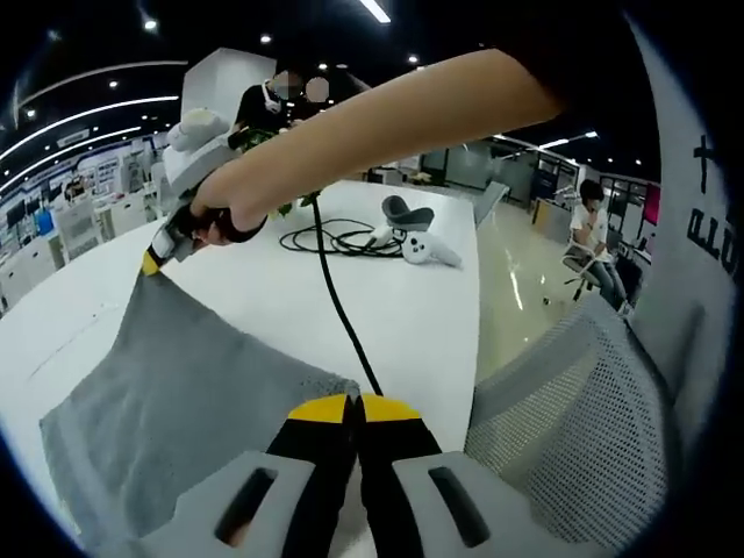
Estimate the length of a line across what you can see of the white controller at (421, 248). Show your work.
True size ≈ 11.3 cm
Opposite edges: (402, 247), (452, 250)
Size in the image = √((452 - 402)² + (250 - 247)²) = 50 px
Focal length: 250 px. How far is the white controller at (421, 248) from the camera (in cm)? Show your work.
Depth = focal length × true size / size in the image = 250 × 11.3 / 50 = 56.5 cm
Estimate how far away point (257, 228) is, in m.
0.21
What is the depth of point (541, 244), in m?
3.74
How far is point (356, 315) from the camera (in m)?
0.36
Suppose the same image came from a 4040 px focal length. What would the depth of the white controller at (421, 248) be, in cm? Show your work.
Depth = focal length × true size / size in the image = 4040 × 11.3 / 50 = 913.0 cm
